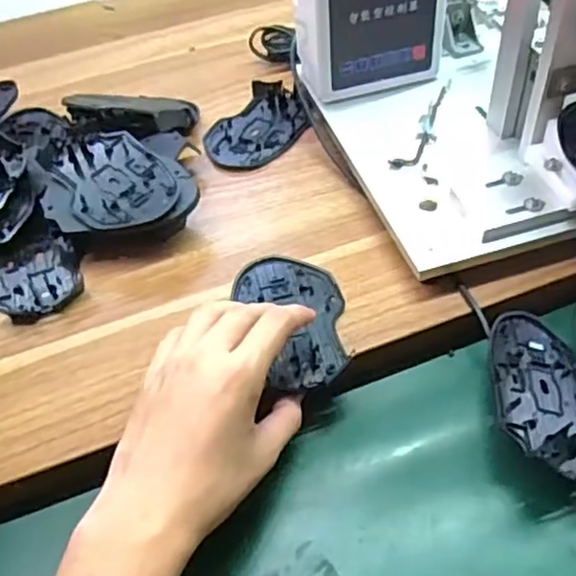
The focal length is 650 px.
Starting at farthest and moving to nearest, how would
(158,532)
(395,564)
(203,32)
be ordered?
(203,32), (395,564), (158,532)

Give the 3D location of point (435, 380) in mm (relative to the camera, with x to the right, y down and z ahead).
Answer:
(98, 61, 430)

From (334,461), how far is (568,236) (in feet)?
0.694

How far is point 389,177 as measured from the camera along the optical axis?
0.488 m

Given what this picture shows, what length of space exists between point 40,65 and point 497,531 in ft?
2.021

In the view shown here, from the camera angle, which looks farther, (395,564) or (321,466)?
(321,466)

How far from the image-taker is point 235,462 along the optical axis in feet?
1.090

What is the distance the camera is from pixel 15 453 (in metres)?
0.382

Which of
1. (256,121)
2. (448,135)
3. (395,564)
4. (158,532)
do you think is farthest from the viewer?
(256,121)

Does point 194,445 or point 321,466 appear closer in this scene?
point 194,445

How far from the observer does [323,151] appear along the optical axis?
21.73 inches

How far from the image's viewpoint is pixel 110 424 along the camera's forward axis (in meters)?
0.390

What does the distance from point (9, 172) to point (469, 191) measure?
349mm

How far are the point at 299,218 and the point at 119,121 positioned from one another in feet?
0.740

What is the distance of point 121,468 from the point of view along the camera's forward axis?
1.072ft

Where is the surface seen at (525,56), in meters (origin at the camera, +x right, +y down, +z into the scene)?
(0.167, -0.161, 0.465)

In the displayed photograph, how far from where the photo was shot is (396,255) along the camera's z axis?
46.4 centimetres

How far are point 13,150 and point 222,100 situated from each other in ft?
0.621

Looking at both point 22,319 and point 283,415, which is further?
point 22,319

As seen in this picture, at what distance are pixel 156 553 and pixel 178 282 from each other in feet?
0.703

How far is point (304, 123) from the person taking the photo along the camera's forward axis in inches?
22.81

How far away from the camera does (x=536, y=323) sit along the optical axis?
0.428 m

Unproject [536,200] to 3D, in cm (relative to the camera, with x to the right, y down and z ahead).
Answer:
(16.6, -5.8, 44.0)
